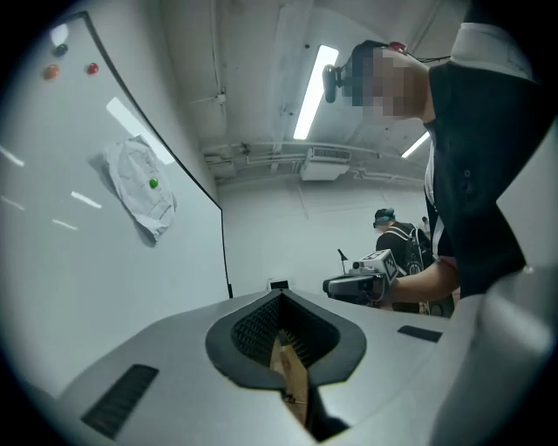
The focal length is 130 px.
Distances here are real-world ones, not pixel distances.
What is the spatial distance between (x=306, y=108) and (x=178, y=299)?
1.985 meters

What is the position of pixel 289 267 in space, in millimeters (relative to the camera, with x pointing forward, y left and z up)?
(2420, -171, -835)

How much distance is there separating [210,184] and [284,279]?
2.176 metres

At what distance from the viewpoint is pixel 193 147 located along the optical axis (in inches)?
59.82

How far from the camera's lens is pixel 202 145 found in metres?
1.716

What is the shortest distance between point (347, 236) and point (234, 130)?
303.4 centimetres

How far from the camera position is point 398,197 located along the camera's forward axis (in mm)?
3441

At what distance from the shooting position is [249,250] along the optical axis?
2420mm

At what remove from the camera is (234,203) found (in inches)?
104.30

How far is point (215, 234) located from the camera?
818 mm

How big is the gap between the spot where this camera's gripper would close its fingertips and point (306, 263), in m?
2.536

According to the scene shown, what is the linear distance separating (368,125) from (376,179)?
157.4cm

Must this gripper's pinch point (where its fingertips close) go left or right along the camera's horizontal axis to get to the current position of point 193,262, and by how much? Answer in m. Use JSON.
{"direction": "left", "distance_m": 0.383}

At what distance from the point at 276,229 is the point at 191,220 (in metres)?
2.097

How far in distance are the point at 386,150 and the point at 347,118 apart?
182.1 cm

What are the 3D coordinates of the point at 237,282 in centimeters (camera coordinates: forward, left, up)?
(222.9, 77.5, -107.7)

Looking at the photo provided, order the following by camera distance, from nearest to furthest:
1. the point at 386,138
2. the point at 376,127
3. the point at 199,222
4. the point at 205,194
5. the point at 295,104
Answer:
the point at 199,222, the point at 205,194, the point at 295,104, the point at 376,127, the point at 386,138

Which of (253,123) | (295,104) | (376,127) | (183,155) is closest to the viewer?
(183,155)

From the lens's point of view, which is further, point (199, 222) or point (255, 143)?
point (255, 143)

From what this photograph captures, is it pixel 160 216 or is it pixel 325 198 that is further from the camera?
pixel 325 198

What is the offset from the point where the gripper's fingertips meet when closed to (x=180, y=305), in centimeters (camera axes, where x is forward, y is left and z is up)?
(24.0, 35.2, -23.0)

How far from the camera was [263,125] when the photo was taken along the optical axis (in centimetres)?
181.6

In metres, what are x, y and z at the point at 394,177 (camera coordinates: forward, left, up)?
(3.051, -3.391, 1.390)

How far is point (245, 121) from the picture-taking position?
1.676 m

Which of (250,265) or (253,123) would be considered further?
(250,265)

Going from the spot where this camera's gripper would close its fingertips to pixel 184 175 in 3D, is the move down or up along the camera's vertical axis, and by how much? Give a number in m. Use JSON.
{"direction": "up", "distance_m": 0.275}

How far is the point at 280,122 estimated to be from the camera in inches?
70.88
